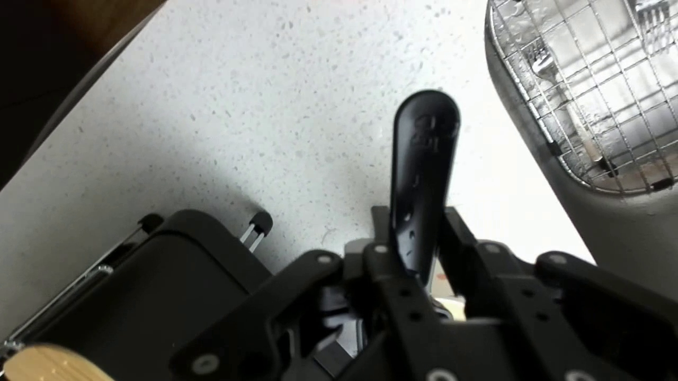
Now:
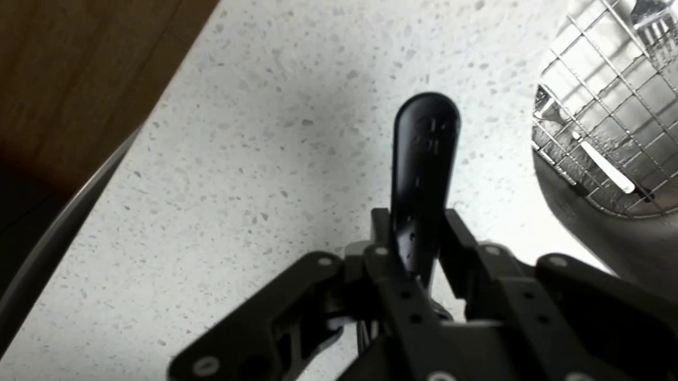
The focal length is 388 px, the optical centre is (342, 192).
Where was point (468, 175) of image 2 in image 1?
[436, 26]
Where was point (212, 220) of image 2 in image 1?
[252, 18]
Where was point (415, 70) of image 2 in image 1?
out of view
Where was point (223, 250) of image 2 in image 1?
[254, 46]
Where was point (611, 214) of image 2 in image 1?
[576, 179]
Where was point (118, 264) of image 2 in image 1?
[179, 39]
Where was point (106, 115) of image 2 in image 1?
hidden
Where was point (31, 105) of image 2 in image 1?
out of view
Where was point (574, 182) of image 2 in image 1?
[551, 140]
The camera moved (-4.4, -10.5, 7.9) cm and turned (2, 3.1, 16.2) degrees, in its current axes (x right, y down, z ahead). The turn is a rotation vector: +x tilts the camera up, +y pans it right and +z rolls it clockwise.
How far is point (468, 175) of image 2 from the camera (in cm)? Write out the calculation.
In image 1: (436, 26)
Lens distortion: small
Corrected for the turn = (436, 26) rotated by (-2, -3.1, -16.2) degrees = (366, 27)
Parallax in y = 27 − 175 = -148 px
Pixels from centre = 27 − 192 = -165 px
Depth = (focal length × move down − pixels from centre × move ahead) / parallax = (388 × (-10.5) − (-165) × 7.9) / (-148) = (-4074 − (-1303.5)) / (-148) = -2770.5 / (-148) = 18.7 cm
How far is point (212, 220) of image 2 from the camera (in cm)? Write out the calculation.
In image 1: (252, 18)
Lens distortion: small
Corrected for the turn = (252, 18) rotated by (-2, -3.1, -16.2) degrees = (188, 66)
Parallax in y = 66 − 220 = -154 px
Pixels from centre = 66 − 192 = -126 px
Depth = (focal length × move down − pixels from centre × move ahead) / parallax = (388 × (-10.5) − (-126) × 7.9) / (-154) = (-4074 − (-995.4)) / (-154) = -3078.6 / (-154) = 20.0 cm
